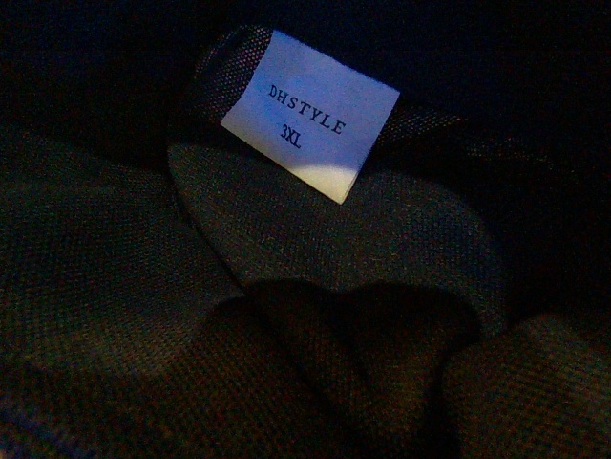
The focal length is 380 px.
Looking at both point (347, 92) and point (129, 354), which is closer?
point (129, 354)

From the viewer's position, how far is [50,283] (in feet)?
0.211

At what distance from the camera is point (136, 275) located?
2.98 inches

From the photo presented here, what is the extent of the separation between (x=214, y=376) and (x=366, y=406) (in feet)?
0.085

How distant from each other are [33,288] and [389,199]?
7.6 centimetres

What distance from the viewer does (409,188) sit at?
0.095 meters

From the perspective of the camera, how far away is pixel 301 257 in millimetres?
90

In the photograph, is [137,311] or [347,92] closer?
[137,311]

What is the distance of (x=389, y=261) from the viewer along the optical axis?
0.282ft

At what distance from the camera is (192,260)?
8.7 cm

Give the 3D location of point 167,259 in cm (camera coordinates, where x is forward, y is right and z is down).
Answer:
(8.4, -3.1, 0.6)

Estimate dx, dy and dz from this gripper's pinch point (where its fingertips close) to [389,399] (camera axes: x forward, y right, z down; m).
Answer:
(-0.037, 0.006, 0.005)

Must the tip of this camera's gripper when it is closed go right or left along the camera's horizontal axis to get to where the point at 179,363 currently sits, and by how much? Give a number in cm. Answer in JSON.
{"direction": "left", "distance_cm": 2.9}

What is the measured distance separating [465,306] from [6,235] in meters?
0.085

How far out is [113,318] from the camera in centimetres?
6.6

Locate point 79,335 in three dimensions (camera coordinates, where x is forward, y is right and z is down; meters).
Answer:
(0.061, -0.037, 0.016)

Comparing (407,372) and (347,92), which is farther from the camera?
(347,92)

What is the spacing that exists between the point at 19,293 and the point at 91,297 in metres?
0.010

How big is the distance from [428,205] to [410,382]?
4.4cm

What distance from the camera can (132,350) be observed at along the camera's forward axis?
0.204ft

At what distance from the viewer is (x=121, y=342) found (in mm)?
63

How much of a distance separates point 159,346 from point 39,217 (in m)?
0.034

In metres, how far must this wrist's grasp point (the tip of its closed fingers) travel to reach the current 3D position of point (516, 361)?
0.047

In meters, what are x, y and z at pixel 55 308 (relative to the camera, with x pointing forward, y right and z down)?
(0.062, -0.041, 0.012)
